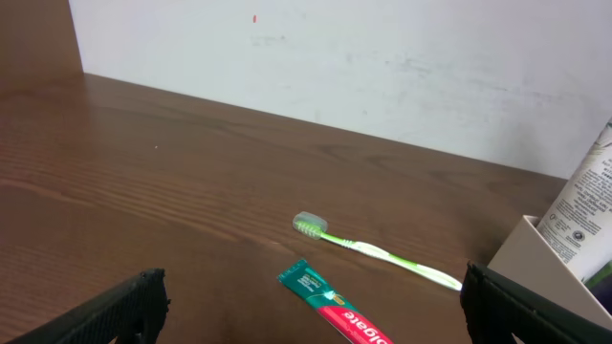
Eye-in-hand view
Question: To line up the gripper with the white tube, which way, left or right, should the gripper be moved in the camera's view?
Options: right | left
Answer: right

Question: To slide the white tube toward the centre of the photo, which side of it should you push on, left or right?
Options: right | left
Answer: right

Question: If you pan a magnifier downward starting at the photo's top edge, which of the toothpaste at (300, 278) or the white tube does it pass over first?
Options: the white tube | the toothpaste
Answer: the white tube

